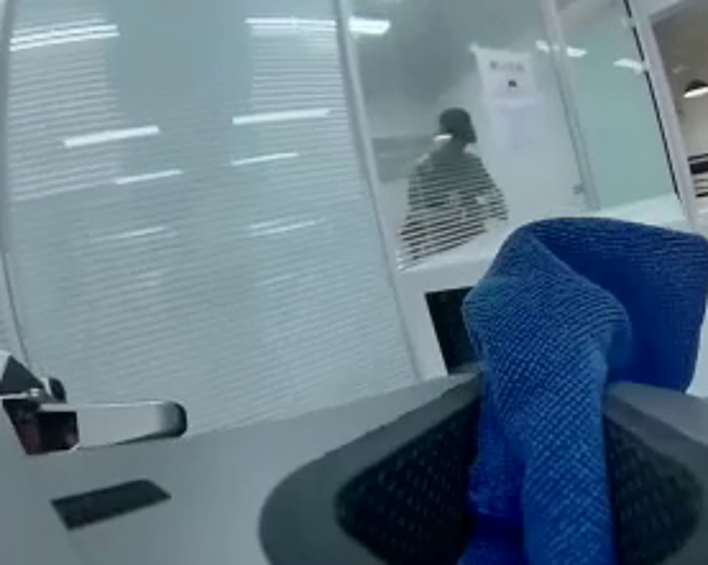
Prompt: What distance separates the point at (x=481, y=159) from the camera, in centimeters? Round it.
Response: 132 cm

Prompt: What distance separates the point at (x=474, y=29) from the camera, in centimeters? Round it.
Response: 127 cm

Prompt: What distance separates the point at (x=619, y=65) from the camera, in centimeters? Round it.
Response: 156 cm

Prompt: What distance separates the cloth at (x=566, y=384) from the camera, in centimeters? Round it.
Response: 8 cm

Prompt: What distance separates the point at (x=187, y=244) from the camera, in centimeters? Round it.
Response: 108 cm

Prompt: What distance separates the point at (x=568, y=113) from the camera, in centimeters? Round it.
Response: 144 cm

